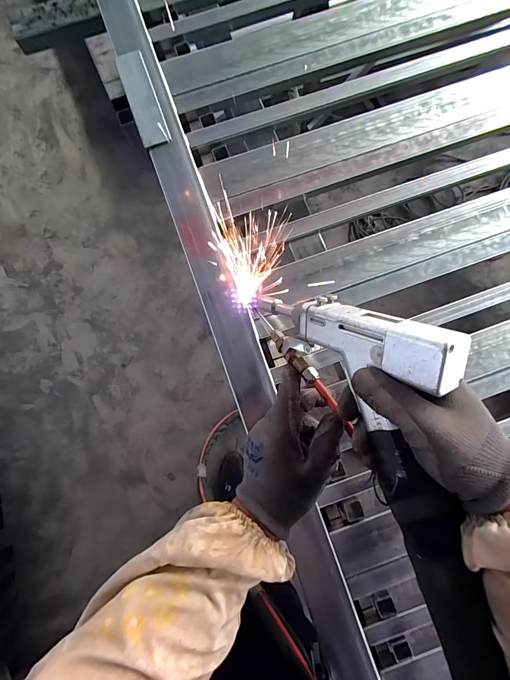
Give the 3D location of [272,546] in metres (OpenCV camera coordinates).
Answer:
(0.016, 0.185, 0.296)

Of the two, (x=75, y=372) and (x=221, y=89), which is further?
(x=75, y=372)

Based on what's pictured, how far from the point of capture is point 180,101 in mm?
445

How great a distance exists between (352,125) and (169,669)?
1.966 feet

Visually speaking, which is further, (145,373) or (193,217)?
(145,373)

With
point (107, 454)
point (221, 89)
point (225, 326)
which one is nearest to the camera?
point (225, 326)

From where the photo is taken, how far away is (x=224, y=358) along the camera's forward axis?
0.396 meters

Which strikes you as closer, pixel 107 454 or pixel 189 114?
pixel 189 114

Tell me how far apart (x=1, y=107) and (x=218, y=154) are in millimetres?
1598

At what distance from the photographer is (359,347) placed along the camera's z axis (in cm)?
25.9

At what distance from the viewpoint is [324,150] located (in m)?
0.441

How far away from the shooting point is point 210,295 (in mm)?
401

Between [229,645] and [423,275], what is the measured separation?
443 millimetres

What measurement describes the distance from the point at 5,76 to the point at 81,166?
573 millimetres

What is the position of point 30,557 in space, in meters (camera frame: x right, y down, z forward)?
(-0.805, 0.781, 1.185)

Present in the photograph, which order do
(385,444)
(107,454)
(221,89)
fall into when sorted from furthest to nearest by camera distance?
(107,454), (221,89), (385,444)

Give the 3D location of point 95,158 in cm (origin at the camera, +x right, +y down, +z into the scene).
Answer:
(-66.1, -75.3, 137.0)

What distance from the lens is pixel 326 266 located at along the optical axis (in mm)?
421

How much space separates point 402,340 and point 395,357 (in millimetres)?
15

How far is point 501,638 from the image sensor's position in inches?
9.31

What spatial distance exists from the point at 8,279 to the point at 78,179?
0.499 m

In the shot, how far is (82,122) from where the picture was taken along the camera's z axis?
55.25 inches

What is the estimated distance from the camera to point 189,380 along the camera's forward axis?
125.5 cm
